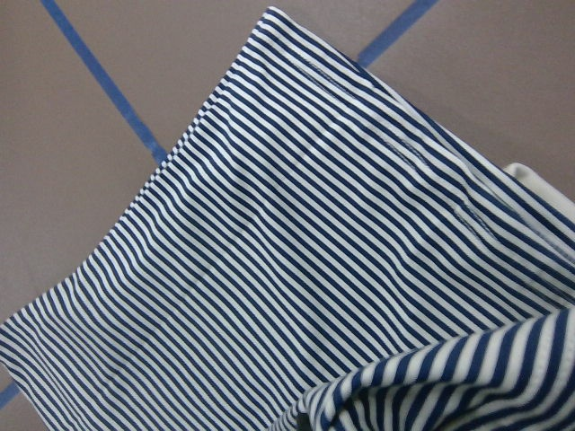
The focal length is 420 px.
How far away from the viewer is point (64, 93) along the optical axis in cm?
32.2

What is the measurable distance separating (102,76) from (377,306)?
257mm

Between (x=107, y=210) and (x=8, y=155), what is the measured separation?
0.373 feet

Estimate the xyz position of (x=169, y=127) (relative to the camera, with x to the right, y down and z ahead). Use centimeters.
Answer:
(-8.2, -6.0, 28.7)

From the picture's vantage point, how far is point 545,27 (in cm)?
21.8

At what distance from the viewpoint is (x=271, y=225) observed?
0.828ft

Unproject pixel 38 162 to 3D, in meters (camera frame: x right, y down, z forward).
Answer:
(-0.196, -0.041, 0.324)

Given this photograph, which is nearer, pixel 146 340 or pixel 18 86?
pixel 146 340

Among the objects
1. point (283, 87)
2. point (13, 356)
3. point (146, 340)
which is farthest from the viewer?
point (13, 356)

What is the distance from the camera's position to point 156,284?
10.70 inches

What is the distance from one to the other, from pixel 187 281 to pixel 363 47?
182 mm

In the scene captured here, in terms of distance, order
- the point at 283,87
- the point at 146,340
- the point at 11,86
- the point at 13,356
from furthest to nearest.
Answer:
the point at 11,86 → the point at 13,356 → the point at 146,340 → the point at 283,87

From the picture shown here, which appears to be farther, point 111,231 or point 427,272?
point 111,231

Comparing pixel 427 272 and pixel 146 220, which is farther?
pixel 146 220

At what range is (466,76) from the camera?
0.227 metres

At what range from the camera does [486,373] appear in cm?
17.1

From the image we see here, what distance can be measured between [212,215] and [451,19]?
18.0 centimetres

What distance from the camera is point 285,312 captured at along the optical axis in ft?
0.807

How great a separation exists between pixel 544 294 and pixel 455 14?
15.8 cm

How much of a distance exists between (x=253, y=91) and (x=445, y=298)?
16.5 centimetres

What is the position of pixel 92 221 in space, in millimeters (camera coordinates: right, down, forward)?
(-143, 5, 301)

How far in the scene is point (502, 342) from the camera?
0.177m

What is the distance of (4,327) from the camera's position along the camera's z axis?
319 millimetres
